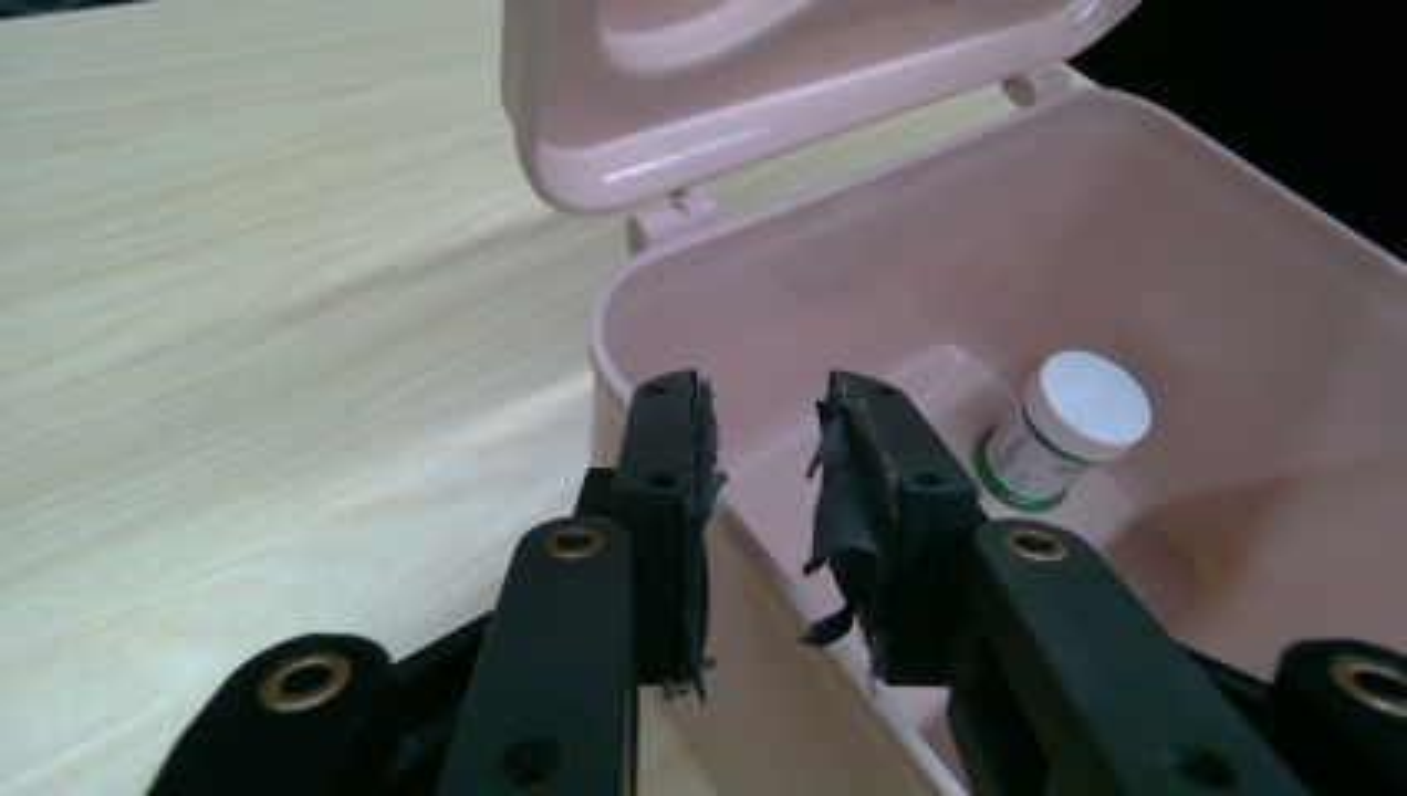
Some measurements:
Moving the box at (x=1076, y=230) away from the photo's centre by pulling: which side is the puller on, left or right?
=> Right.
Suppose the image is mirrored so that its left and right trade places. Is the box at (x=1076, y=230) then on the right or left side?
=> Left.
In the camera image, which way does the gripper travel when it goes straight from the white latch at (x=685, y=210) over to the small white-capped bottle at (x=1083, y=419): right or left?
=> Right.
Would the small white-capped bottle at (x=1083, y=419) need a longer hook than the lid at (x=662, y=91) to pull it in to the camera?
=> Yes.
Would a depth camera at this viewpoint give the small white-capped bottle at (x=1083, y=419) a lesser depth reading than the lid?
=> No.
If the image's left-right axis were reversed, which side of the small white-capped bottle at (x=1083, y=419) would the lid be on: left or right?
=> Right.
